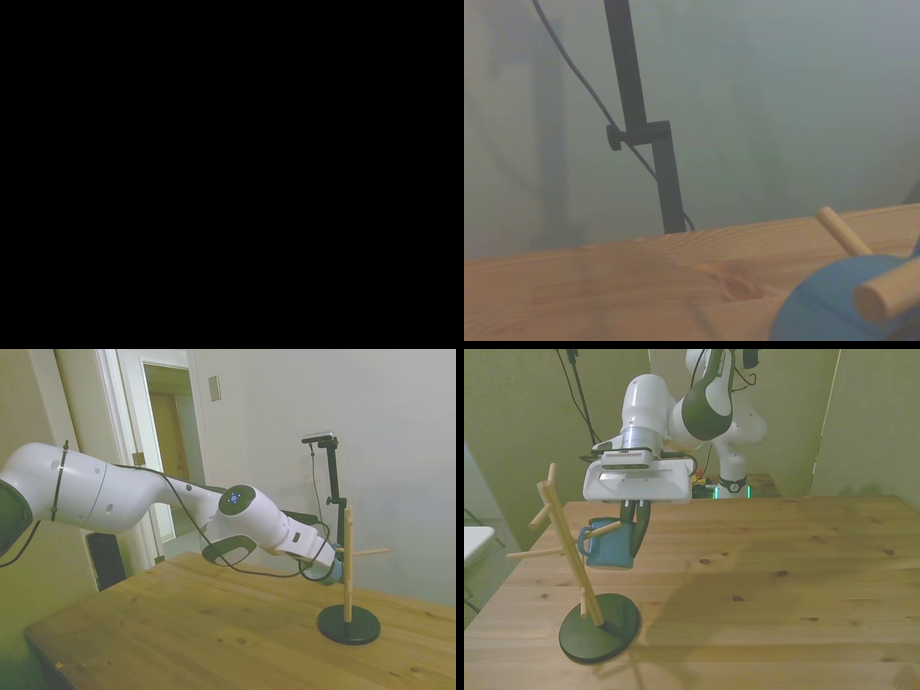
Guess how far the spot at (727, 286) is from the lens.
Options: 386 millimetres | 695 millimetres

386 millimetres

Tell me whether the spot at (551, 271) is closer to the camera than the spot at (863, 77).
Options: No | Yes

Yes

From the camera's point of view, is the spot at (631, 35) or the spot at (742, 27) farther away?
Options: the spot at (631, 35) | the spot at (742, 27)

the spot at (742, 27)

